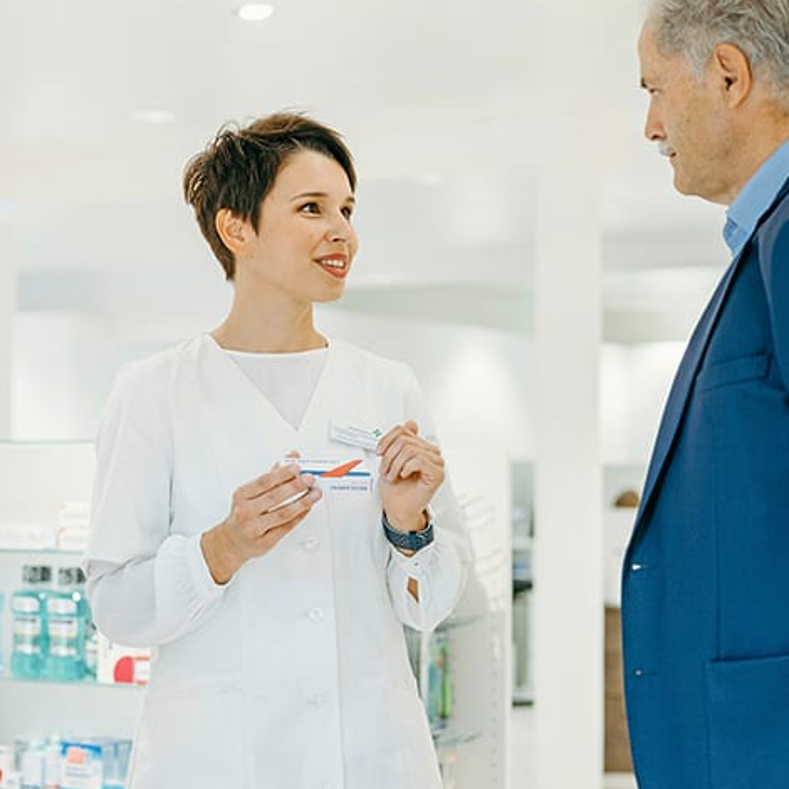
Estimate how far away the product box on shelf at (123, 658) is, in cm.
427.7
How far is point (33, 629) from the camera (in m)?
4.49
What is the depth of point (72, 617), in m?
4.43
